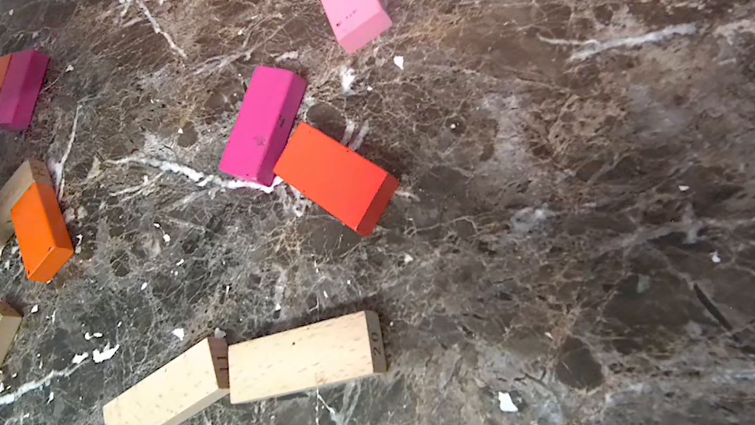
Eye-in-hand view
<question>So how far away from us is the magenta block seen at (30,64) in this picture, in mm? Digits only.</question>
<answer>415</answer>
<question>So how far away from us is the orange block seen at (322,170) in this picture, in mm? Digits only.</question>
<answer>255</answer>
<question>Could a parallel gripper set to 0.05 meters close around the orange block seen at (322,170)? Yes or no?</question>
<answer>Yes.</answer>
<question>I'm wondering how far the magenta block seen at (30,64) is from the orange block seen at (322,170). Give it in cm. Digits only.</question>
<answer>30.4</answer>
